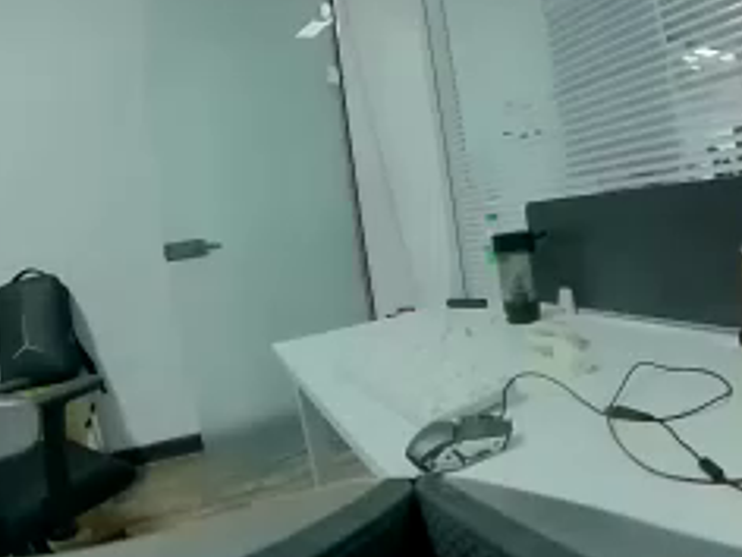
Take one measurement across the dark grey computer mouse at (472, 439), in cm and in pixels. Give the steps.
True size ≈ 11.0 cm
Edges: (406, 453), (511, 432)
Apparent size = √((511 − 406)² + (453 − 432)²) = 107 px
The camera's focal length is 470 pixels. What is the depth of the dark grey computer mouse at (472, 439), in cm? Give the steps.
Distance from the camera = focal length × true size ÷ apparent size = 470 × 11.0 ÷ 107 = 48.3 cm
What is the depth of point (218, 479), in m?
1.89
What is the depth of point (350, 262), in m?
2.24
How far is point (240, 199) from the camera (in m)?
1.99
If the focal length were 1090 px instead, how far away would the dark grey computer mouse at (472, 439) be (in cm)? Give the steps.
Distance from the camera = focal length × true size ÷ apparent size = 1090 × 11.0 ÷ 107 = 112.1 cm
